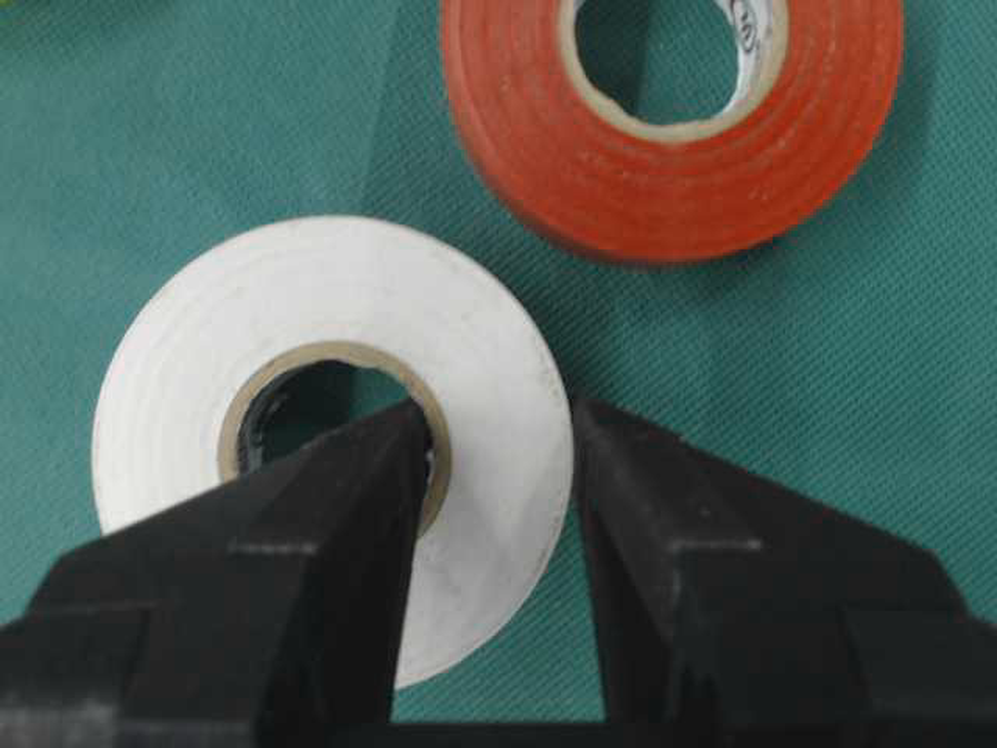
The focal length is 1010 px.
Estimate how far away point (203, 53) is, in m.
0.178
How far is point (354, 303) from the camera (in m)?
0.149
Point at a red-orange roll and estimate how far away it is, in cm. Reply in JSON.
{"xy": [620, 187], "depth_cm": 16.1}
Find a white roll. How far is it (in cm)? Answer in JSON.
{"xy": [365, 292], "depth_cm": 14.9}
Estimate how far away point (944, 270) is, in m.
0.180
